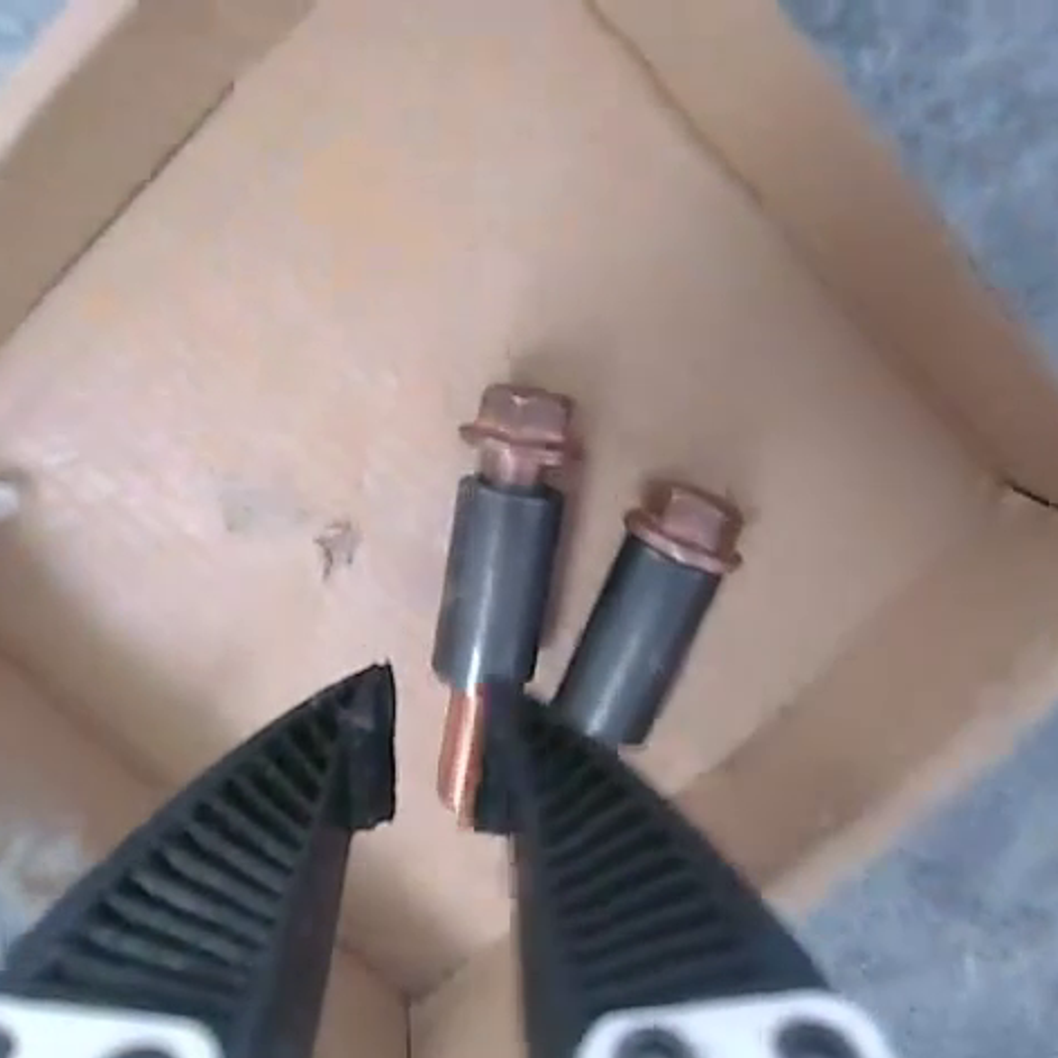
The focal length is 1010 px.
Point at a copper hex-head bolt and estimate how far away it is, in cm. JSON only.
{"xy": [686, 522], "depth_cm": 16.1}
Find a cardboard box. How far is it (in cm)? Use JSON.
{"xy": [201, 297], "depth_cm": 16.9}
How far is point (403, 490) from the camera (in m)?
0.174
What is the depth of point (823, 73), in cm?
12.7
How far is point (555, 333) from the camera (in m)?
0.168
